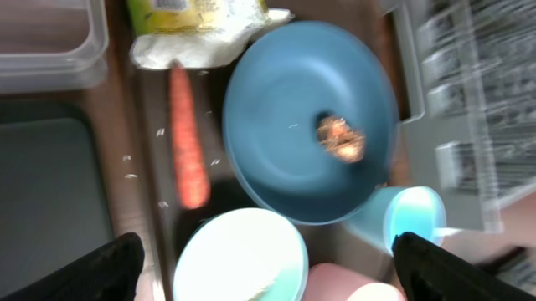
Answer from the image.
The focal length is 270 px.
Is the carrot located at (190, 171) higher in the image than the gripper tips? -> yes
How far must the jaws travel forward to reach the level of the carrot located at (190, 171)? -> 13.7 centimetres
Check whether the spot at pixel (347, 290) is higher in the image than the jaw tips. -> no
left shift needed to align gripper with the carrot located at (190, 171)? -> yes
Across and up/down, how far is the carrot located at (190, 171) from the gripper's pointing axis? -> left 7.0 centimetres, down 5.0 centimetres
